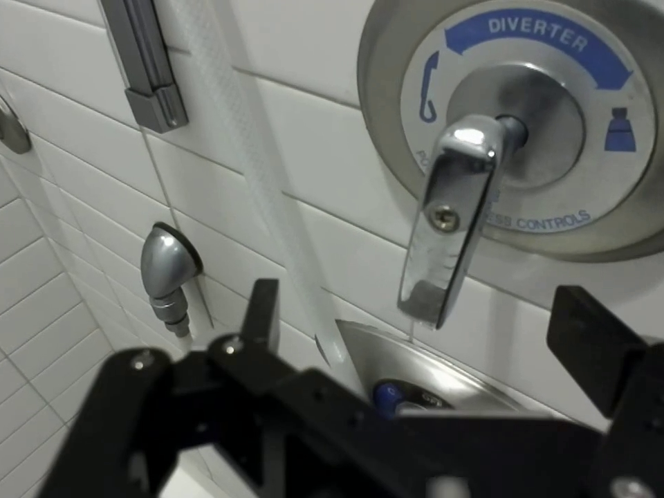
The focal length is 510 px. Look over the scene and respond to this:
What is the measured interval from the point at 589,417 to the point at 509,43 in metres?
0.207

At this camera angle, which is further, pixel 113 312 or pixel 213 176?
pixel 113 312

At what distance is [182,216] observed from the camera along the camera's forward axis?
1.400 feet

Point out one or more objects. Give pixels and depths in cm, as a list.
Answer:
- white hose (291,228): 31.9 cm
- hose elbow (167,265): 45.5 cm
- diverter handle (439,242): 15.6 cm
- tiled wall (360,234): 28.6 cm
- slide bar (142,61): 29.0 cm

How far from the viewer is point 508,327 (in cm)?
26.7

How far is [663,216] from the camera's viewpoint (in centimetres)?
16.7

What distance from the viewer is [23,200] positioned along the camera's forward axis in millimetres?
697

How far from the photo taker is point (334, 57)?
22.5 cm

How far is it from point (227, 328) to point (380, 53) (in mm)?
391

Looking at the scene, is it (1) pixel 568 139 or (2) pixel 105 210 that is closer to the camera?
(1) pixel 568 139

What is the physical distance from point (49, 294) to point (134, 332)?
0.150 metres

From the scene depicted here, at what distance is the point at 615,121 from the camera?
15.7cm

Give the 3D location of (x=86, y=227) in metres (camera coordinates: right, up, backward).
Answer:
(-0.296, 0.026, -0.608)

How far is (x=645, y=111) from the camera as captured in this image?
15.0 centimetres

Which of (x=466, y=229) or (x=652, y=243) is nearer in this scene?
(x=466, y=229)

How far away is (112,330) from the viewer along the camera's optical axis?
0.880 m

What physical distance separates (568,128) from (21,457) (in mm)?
1010

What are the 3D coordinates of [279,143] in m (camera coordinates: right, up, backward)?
(-0.029, 0.058, -0.279)
